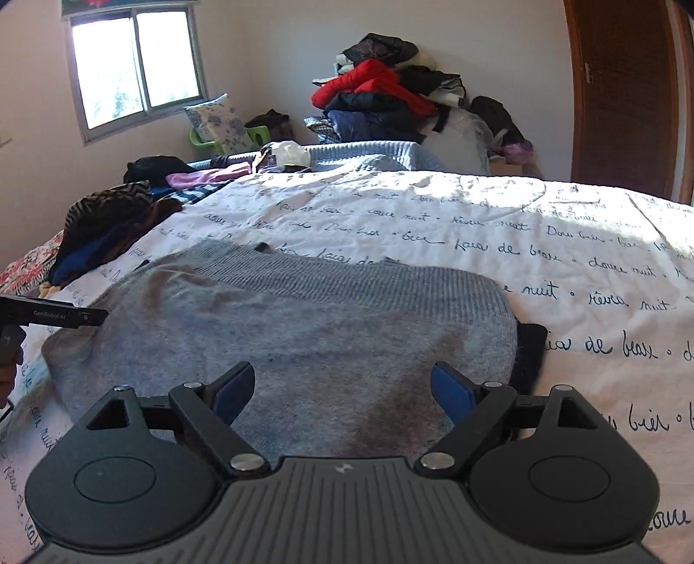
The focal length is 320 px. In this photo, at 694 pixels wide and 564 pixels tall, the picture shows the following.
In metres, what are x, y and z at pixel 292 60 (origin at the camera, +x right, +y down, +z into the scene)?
(-0.428, -1.924, 2.210)

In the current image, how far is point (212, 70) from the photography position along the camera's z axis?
2095 mm

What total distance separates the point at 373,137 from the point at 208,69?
1.72 meters

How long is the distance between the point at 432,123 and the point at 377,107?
1.212 feet

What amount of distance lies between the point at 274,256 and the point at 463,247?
203mm

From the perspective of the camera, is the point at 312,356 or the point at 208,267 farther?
the point at 208,267

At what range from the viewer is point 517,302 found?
0.24m

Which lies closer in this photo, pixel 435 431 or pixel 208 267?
pixel 435 431

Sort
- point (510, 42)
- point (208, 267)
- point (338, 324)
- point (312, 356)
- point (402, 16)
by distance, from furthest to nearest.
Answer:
1. point (402, 16)
2. point (510, 42)
3. point (208, 267)
4. point (338, 324)
5. point (312, 356)

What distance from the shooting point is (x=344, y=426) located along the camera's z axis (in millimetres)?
156

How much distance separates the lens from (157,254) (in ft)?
1.47

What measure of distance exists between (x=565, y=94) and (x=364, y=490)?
246.7 centimetres

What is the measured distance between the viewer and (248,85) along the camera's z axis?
2.45 m

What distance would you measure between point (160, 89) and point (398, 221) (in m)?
2.44

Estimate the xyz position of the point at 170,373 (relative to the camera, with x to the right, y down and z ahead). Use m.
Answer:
(-0.128, 0.062, 0.210)

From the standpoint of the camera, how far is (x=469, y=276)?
256mm

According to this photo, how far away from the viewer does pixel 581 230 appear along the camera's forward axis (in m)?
0.32

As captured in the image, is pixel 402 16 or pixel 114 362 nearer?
pixel 114 362

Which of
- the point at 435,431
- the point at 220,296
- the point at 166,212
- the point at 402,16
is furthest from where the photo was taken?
the point at 402,16

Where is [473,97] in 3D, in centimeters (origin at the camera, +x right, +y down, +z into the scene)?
(89.6, -131.7, 181.6)

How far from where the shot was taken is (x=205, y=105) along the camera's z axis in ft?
6.33

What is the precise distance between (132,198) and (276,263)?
48.5cm

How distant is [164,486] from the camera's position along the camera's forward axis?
0.04 m
